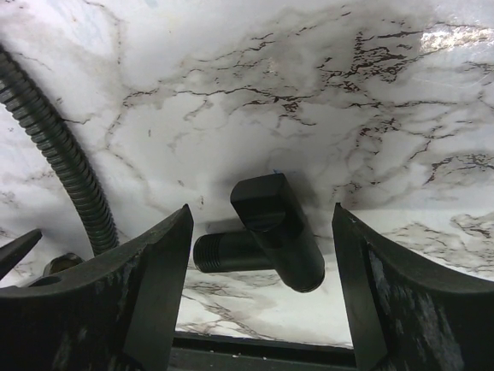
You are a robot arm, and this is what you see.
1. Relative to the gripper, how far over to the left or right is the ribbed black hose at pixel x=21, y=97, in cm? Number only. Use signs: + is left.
10.1
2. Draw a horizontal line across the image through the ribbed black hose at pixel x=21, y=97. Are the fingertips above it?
no
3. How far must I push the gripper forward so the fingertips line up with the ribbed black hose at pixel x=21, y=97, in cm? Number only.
3.4
